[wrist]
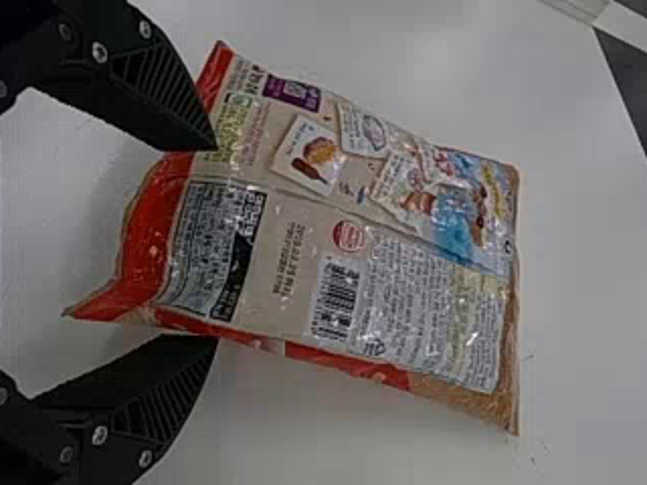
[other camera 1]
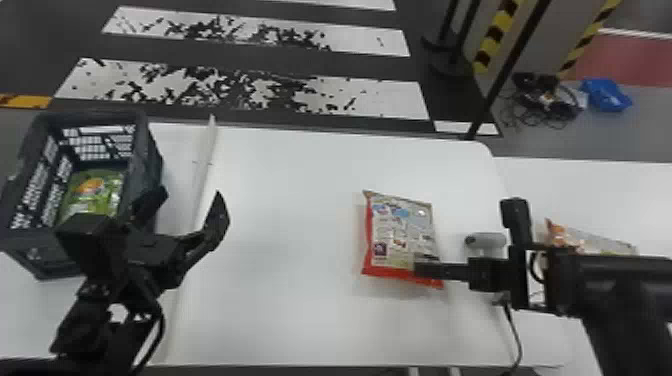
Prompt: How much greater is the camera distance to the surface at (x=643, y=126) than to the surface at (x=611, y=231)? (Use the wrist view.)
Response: by 1798 mm

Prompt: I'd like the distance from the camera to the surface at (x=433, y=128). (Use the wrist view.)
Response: Estimated at 348 mm.

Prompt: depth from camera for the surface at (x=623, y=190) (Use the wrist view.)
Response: Approximately 401 mm.

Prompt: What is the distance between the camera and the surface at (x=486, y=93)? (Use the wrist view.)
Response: I'd estimate 401 mm.

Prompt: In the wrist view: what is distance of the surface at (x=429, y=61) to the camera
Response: Roughly 394 mm.

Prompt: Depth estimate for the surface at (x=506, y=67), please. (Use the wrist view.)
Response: It's roughly 439 mm from the lens.

